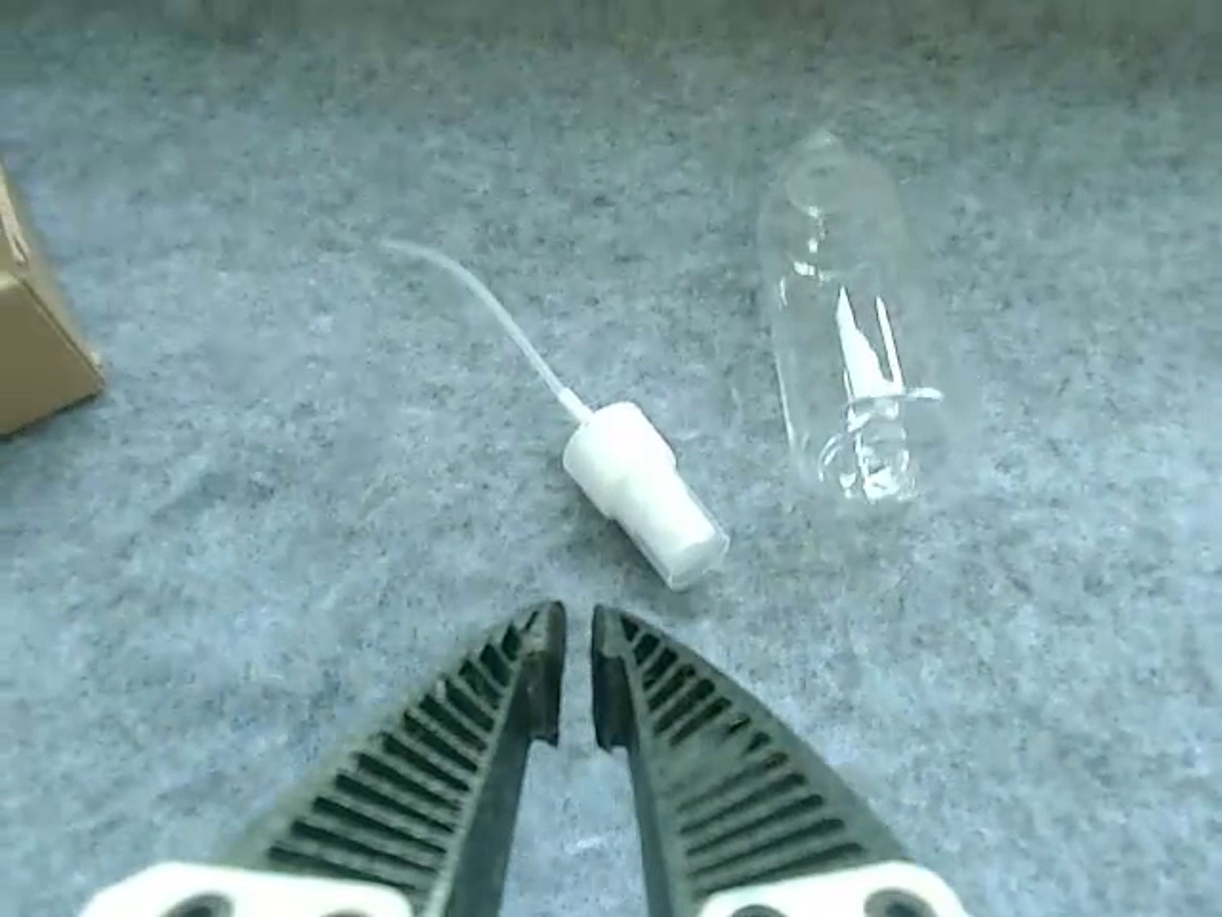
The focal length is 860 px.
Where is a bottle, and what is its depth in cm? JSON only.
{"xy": [867, 400], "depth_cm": 22.9}
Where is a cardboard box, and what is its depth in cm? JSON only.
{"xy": [48, 363], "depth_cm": 22.1}
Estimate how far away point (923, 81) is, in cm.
30.8
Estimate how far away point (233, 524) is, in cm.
21.3
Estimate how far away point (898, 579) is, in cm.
20.0
